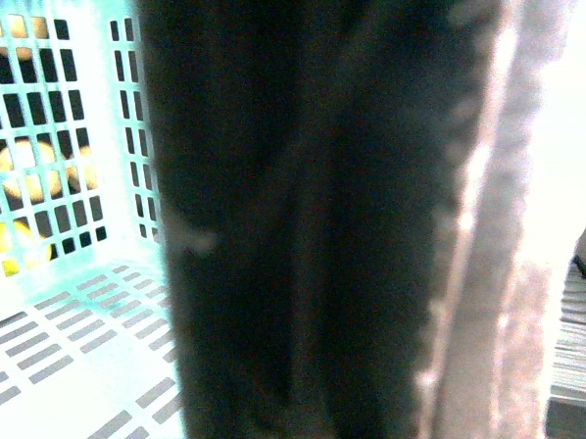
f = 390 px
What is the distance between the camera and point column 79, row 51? Point column 79, row 51 sits about 283 mm away.
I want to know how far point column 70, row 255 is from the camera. The camera is 301 mm from point column 70, row 255.
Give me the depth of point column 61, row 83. That's 278 mm.
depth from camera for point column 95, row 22 Roughly 282 mm from the viewpoint.
